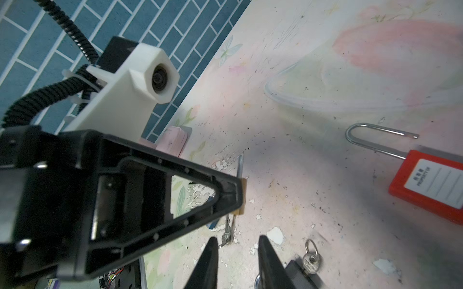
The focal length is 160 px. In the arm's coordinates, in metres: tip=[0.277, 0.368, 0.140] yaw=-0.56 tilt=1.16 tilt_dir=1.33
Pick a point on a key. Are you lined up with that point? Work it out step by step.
Key: pixel (311, 259)
Spot straight below the gripper: (301, 254)
Gap right in the picture ≈ 0.010 m
Gap up in the picture ≈ -0.004 m
Picture right, in the arm's axes = (cos(yaw), sin(yaw)) = (cos(-0.56), sin(-0.56)) = (0.847, -0.531)
Picture up, in the arm's axes = (-sin(yaw), cos(yaw)) = (0.531, 0.847)
Move = gap right × picture right + gap up × picture up = 0.010 × (0.847, -0.531) + (-0.004) × (0.531, 0.847) = (0.006, -0.009) m
Target = tip + move = (0.277, 0.368) + (0.006, -0.009) = (0.283, 0.359) m
Length of the move = √(0.006² + (-0.009)²) = 0.011 m
Lined up (within 0.02 m)? 0.011 < 0.02, so yes
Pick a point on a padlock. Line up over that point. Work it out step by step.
Padlock: pixel (426, 183)
Spot straight below the gripper: (301, 254)
Gap right in the picture ≈ 0.117 m
Gap up in the picture ≈ 0.041 m
Picture right, in the arm's axes = (cos(yaw), sin(yaw)) = (cos(-0.56), sin(-0.56)) = (0.847, -0.531)
Picture up, in the arm's axes = (-sin(yaw), cos(yaw)) = (0.531, 0.847)
Move = gap right × picture right + gap up × picture up = 0.117 × (0.847, -0.531) + 0.041 × (0.531, 0.847) = (0.121, -0.027) m
Target = tip + move = (0.277, 0.368) + (0.121, -0.027) = (0.398, 0.341) m
Length of the move = √(0.121² + (-0.027)²) = 0.124 m
Already lined up (within 0.02 m)? 0.124 ≥ 0.02, so no
